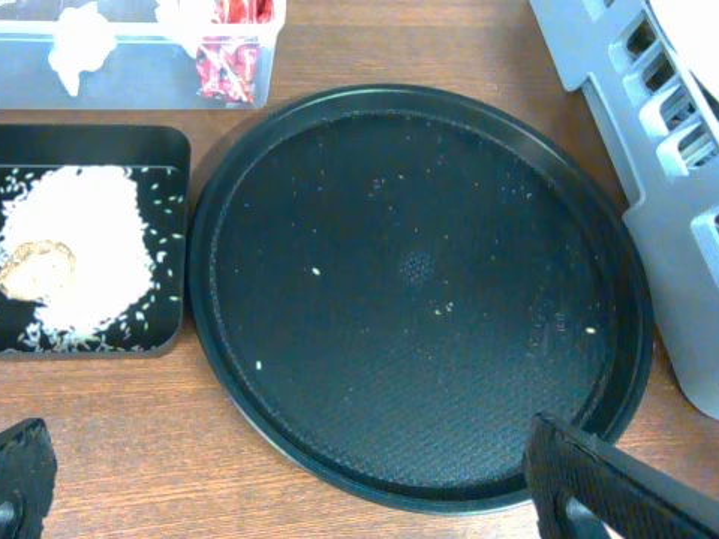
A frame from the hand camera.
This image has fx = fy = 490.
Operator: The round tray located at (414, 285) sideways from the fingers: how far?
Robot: right: 9.7 cm
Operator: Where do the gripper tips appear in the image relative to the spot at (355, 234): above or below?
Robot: below
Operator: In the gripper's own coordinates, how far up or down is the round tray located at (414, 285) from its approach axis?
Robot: down: 11.1 cm
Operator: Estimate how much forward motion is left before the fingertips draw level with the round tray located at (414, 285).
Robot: 27.7 cm
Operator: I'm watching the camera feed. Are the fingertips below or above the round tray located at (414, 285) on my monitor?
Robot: below
